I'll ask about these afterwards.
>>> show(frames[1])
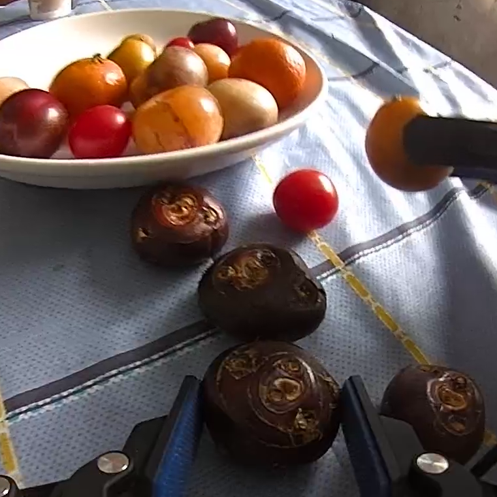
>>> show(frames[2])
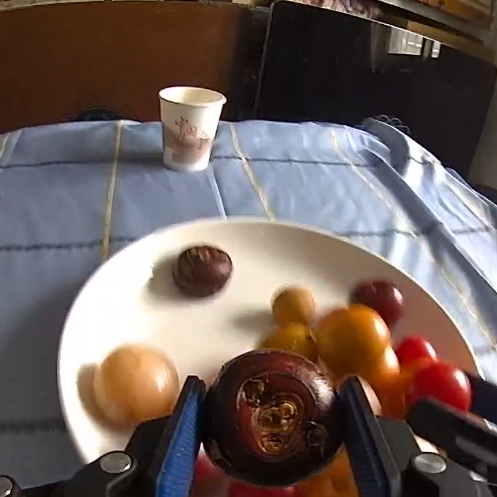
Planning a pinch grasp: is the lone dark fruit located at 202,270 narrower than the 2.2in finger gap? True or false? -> True.
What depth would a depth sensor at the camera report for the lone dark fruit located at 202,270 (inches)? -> 10.6
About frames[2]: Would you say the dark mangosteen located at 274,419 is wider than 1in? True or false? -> True.
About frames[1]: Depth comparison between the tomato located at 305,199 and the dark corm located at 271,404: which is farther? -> tomato
